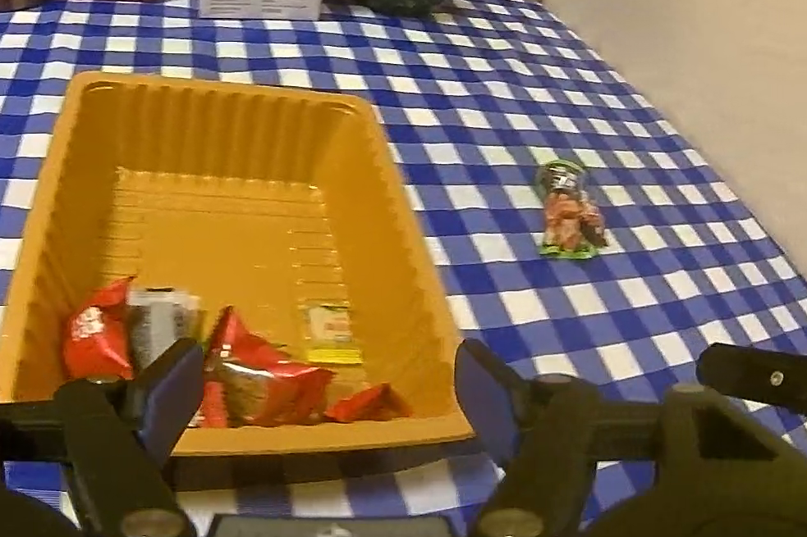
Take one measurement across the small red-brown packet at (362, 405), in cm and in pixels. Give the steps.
True size ≈ 3.8 cm
Edges: (324, 413), (401, 398)
Size in the image = √((401 − 324)² + (413 − 398)²) = 78 px
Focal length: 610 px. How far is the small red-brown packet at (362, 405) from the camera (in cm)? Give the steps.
Depth = focal length × true size ÷ size in the image = 610 × 3.8 ÷ 78 = 29.7 cm
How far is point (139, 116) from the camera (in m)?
0.410
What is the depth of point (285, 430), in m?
0.234
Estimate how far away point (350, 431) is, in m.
0.239
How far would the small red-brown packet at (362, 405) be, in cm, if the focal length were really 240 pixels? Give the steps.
Depth = focal length × true size ÷ size in the image = 240 × 3.8 ÷ 78 = 11.7 cm
